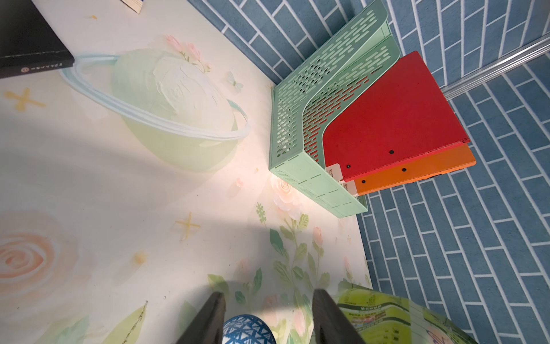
Prompt: is the point at (100, 266) further away than 340 millimetres from cam
Write 1 for yes and 0 for no.
Response: 0

Prompt: Say the depth of the point at (64, 20). (in millimeters)
Response: 221 millimetres

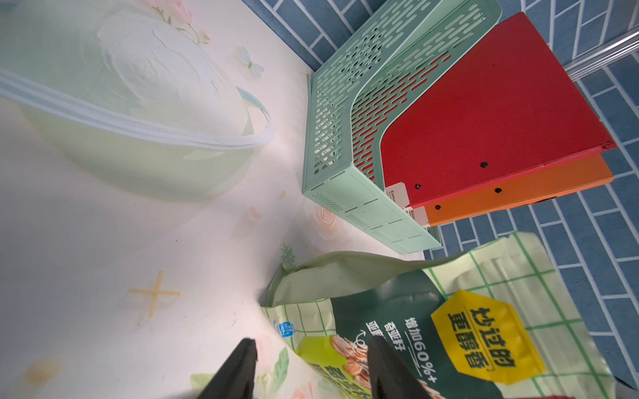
Prompt: is the point at (543, 239) further away than 200 millimetres from cam
Write 1 for yes and 0 for no.
Response: 1

Prompt: Say the depth of the point at (335, 125). (in millimeters)
Response: 329 millimetres

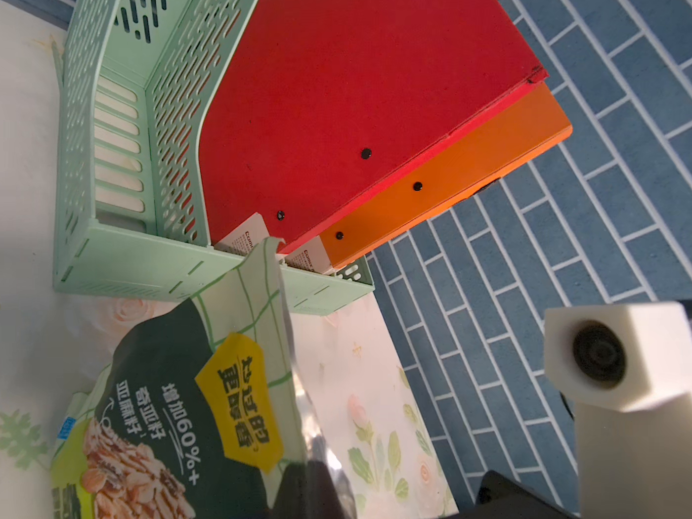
Prompt: is the point at (332, 423) further away than 200 millimetres from cam
Write 1 for yes and 0 for no.
Response: 1

Prompt: Say the depth of the point at (468, 201). (in millimeters)
Response: 594 millimetres

